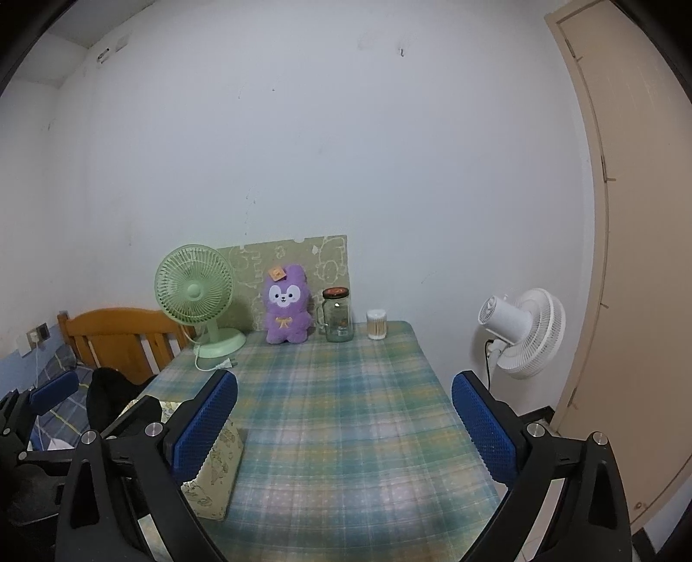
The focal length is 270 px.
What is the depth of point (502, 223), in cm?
76.1
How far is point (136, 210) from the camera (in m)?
0.700
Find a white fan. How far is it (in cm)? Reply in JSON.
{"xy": [527, 327], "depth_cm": 64.8}
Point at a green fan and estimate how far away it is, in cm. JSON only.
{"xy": [193, 285], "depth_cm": 57.9}
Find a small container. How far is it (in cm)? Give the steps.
Pixel: (376, 317)
Edges: (376, 309), (377, 339)
Size in the image = sqrt((377 - 376)^2 + (339 - 309)^2) = 30 px
True size ≈ 8.6 cm
Distance from the camera = focal length * true size / size in the image = 270 * 8.6 / 30 = 77.4 cm
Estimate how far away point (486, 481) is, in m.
0.266
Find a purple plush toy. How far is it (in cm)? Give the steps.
Pixel: (286, 319)
Edges: (265, 306), (307, 302)
Size in the image = sqrt((307 - 265)^2 + (306 - 302)^2) = 42 px
True size ≈ 12.3 cm
Distance from the camera = focal length * true size / size in the image = 270 * 12.3 / 42 = 79.1 cm
